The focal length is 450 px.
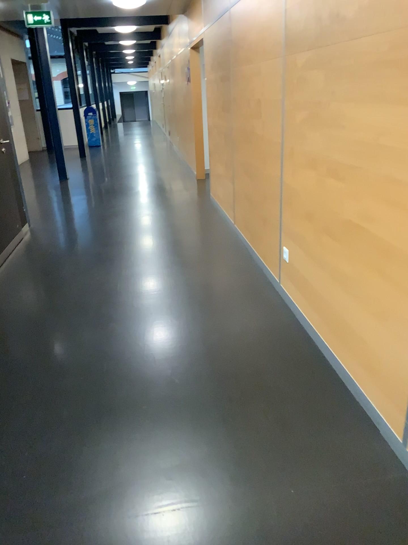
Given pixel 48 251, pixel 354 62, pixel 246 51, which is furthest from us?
pixel 48 251

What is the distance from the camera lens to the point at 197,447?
1.90 metres

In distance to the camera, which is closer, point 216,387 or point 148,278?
point 216,387

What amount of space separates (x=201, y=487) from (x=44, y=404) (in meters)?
0.93

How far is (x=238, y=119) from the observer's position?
13.2ft

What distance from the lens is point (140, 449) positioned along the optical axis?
1907mm

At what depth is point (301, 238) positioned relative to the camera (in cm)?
271

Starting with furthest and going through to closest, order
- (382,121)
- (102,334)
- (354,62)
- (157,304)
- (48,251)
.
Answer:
1. (48,251)
2. (157,304)
3. (102,334)
4. (354,62)
5. (382,121)

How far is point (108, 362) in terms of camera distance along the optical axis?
2535mm

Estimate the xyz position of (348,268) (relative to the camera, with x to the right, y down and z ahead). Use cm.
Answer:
(68, 1, 210)

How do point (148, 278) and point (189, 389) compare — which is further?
point (148, 278)

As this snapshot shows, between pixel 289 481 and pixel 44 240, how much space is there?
148 inches

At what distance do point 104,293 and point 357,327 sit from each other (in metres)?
1.97

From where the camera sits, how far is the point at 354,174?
1944 millimetres

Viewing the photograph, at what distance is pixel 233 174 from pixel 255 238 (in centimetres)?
85

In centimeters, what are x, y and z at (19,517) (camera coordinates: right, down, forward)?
(-66, 90, 162)

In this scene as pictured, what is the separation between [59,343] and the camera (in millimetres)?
2752

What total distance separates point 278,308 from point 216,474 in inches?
57.3

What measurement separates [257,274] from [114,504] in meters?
2.25

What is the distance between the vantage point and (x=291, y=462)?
1.80m

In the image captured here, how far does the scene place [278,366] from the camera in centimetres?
242

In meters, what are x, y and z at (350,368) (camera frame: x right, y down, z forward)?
(0.71, 0.49, 2.18)

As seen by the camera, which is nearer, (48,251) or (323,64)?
(323,64)
